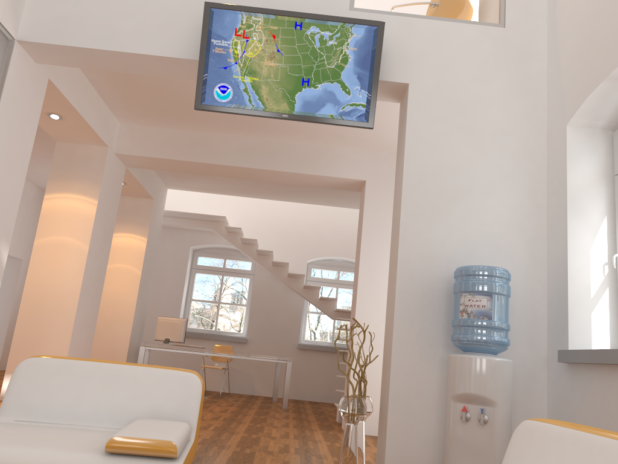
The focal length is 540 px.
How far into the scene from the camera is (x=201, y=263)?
12459 mm

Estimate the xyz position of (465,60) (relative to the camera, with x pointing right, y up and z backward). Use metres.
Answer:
(1.28, 1.40, -4.36)

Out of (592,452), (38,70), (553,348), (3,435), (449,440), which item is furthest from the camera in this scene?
(38,70)

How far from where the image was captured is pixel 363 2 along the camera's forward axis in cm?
447

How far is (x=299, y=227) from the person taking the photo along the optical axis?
34.7ft

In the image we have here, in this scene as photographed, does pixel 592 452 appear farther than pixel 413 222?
No

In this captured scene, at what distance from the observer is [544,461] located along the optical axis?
1.69 meters

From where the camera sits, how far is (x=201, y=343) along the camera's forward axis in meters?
10.0

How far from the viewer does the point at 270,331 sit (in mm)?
10106

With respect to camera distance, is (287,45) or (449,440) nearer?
(449,440)

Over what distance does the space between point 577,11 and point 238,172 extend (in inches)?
165

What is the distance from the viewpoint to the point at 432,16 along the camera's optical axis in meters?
4.46

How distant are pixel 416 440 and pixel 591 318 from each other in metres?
1.45

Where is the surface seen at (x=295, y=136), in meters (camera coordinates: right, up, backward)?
(-0.17, 1.17, -6.59)

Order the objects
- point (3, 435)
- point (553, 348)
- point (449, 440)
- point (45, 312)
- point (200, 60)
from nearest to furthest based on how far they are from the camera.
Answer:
point (3, 435)
point (449, 440)
point (553, 348)
point (200, 60)
point (45, 312)

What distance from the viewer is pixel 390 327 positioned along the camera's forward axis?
398cm

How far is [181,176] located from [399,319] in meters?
5.68

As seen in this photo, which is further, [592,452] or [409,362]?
[409,362]

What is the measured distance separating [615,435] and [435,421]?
2362 millimetres

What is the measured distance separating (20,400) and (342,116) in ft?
9.29

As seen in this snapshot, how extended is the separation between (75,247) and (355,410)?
4035 millimetres

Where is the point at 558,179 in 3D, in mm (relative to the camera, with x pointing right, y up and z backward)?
(1848, 391, -3964)

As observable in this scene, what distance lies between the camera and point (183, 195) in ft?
34.9
